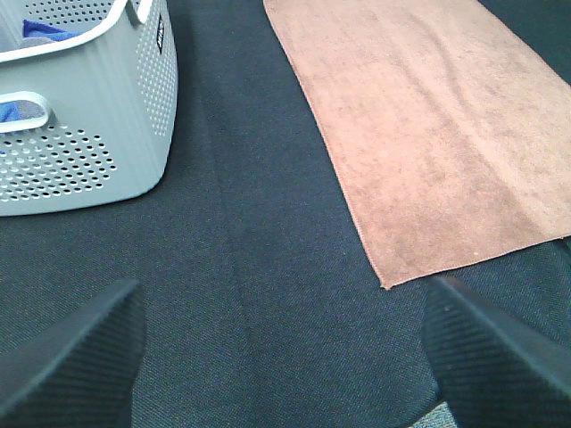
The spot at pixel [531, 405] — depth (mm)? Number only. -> 74
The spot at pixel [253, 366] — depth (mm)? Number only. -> 344
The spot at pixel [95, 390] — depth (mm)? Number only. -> 92
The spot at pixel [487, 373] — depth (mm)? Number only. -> 90
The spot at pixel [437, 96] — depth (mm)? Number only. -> 549
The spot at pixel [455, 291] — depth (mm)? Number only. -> 107
